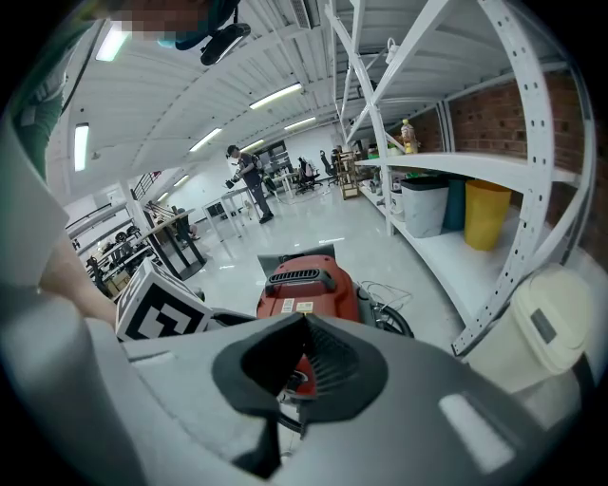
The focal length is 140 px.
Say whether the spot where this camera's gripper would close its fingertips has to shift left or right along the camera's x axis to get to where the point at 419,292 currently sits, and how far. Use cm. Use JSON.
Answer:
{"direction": "right", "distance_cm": 57.2}

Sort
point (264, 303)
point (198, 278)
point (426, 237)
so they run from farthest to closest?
point (198, 278) → point (426, 237) → point (264, 303)

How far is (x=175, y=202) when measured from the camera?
15.750 ft

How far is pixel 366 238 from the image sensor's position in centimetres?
117.1

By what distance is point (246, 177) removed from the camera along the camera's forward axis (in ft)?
8.02

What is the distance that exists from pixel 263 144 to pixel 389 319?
669.9 cm

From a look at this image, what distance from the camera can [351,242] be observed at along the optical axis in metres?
1.19

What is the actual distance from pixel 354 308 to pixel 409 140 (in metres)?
0.92

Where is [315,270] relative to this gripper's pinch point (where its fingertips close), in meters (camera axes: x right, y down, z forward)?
(0.026, -0.001, 0.153)

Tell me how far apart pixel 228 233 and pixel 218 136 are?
3.58 metres

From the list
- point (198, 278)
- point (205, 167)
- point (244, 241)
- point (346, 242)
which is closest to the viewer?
point (346, 242)

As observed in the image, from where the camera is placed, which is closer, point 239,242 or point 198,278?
point 198,278

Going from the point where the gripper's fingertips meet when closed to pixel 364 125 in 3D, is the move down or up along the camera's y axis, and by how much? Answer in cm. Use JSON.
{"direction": "up", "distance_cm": 142.2}

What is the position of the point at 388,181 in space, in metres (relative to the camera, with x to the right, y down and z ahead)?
(0.586, -0.428, 0.888)

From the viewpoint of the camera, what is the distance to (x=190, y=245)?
1.64 m

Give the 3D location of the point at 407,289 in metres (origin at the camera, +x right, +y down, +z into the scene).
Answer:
(0.520, 0.247, 0.621)

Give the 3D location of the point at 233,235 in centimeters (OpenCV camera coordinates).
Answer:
(-141.9, -11.9, 262.8)

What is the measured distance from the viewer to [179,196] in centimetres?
476.7

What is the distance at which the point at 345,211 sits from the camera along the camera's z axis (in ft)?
6.39

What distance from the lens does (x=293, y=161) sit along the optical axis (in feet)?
17.29

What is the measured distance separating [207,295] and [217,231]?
1.69m

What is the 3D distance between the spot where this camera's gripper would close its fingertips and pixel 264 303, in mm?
200

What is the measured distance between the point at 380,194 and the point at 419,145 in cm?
68.0

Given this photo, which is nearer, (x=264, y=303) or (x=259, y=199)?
(x=264, y=303)

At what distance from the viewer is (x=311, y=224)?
1.87 m

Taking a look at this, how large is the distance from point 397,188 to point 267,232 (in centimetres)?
181.9

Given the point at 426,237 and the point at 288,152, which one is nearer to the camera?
the point at 426,237
